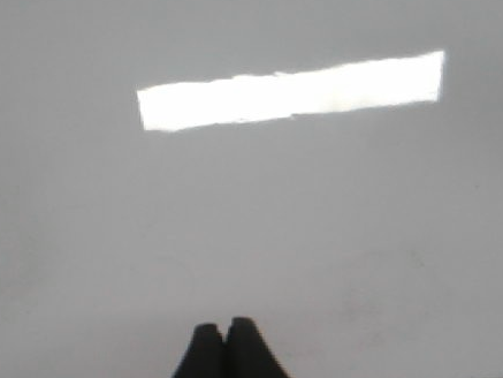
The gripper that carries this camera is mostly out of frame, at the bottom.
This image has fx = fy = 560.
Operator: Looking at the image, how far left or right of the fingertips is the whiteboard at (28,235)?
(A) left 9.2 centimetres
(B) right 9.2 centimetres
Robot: A
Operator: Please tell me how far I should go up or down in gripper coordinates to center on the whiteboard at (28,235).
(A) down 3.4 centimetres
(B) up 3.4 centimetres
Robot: A
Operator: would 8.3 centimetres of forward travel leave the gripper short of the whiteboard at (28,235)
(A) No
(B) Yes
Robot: B
